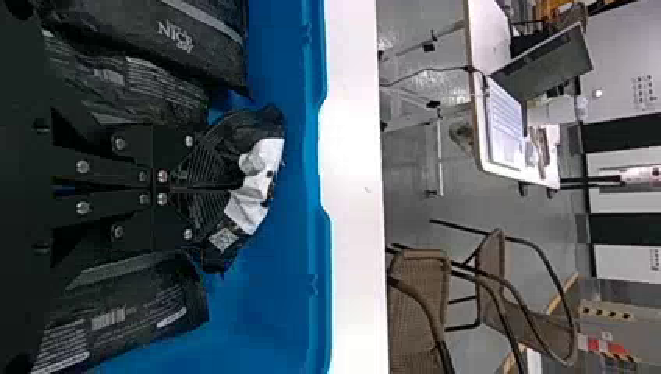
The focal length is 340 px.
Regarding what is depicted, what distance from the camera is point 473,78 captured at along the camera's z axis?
904 mm

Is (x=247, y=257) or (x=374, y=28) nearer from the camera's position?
(x=247, y=257)

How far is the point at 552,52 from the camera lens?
0.896 metres

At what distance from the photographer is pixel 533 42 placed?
1171 millimetres

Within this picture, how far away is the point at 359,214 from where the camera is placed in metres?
0.395

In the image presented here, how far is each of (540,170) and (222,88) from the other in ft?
4.822

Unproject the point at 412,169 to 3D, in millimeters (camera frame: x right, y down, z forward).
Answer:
(459, -99, 2036)

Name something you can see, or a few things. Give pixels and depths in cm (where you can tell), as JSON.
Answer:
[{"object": "black package", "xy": [209, 49], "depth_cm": 21.7}, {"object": "crumpled black-and-white package", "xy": [261, 170]}]

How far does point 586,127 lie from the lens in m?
8.472

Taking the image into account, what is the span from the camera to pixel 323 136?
1.181 feet

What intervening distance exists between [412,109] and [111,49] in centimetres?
208.1

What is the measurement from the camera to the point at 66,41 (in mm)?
167

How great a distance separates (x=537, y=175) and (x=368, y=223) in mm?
1237

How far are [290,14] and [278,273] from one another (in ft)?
0.632

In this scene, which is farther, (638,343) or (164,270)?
(638,343)

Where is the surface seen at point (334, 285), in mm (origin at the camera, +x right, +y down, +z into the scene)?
(-2, 106, 356)

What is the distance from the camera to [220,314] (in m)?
0.259

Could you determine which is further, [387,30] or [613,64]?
[613,64]
